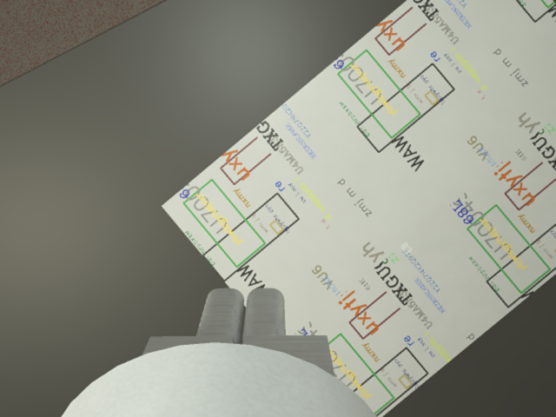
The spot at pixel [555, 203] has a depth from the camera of thirteen inches.
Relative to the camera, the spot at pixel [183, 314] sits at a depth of thirteen inches.
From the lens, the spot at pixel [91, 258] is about thirteen inches away.
